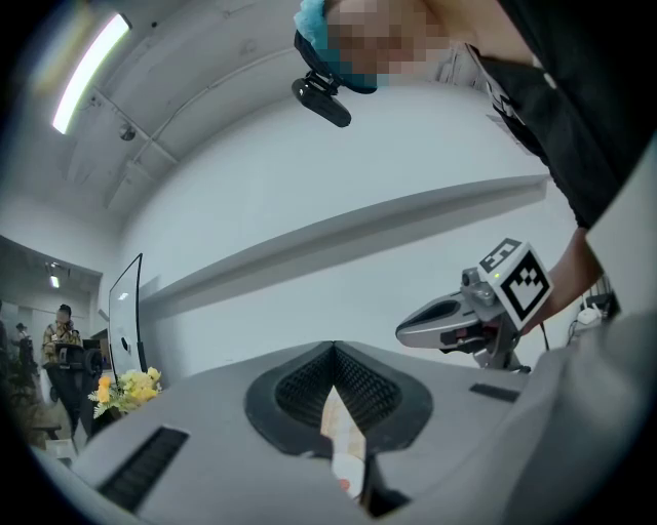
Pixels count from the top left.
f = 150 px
The segment joining the surface at <389, 260> and the surface at <288, 236> has a length of 46 cm.
The surface at <292, 300> appears at a camera distance of 71 cm.
The depth of the surface at <433, 248> is 65 cm.
